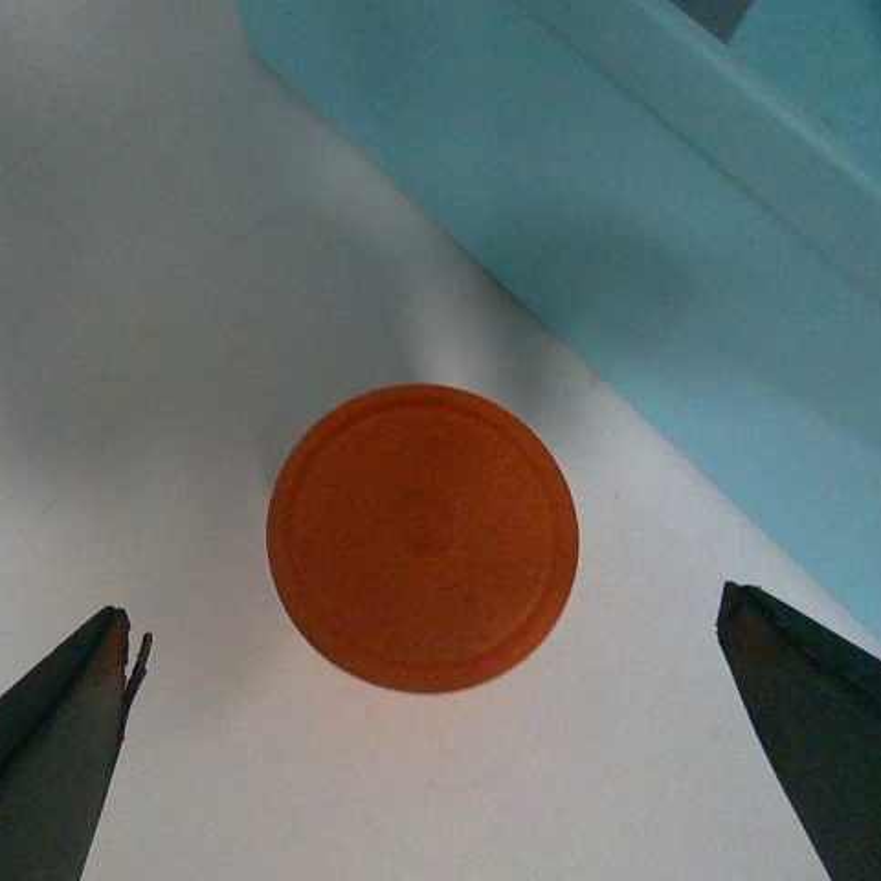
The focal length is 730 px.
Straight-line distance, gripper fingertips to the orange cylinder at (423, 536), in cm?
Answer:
1.3 cm in a straight line.
